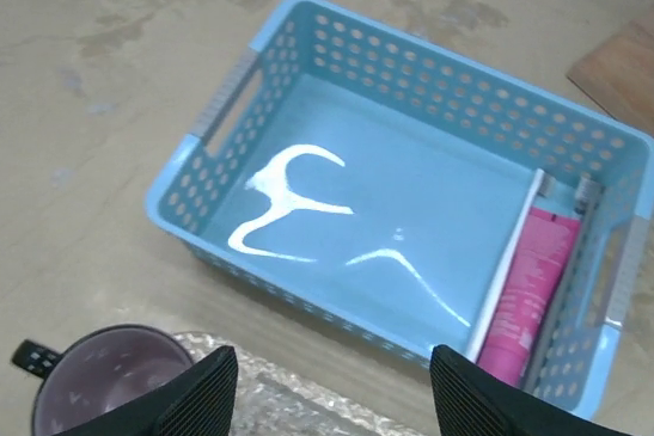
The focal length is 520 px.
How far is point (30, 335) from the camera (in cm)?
37.1
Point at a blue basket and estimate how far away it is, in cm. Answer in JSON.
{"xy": [349, 202], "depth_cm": 41.8}
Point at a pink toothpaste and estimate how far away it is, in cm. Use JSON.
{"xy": [546, 240], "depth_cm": 39.8}
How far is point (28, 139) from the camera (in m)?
0.430
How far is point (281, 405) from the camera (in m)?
0.344
